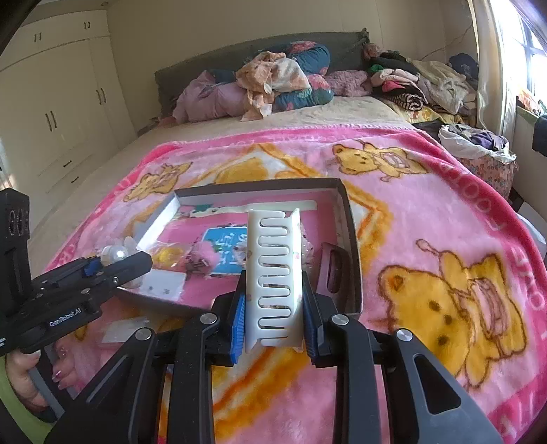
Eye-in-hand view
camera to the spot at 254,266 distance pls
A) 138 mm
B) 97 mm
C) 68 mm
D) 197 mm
B)
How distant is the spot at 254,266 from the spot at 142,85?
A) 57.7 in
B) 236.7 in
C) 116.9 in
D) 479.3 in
C)
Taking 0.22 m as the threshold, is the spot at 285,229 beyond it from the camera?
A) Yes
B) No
B)
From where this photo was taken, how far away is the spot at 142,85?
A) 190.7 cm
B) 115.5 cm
A)
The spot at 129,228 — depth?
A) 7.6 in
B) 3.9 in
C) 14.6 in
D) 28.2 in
C)
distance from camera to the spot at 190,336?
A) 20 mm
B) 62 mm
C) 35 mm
B)
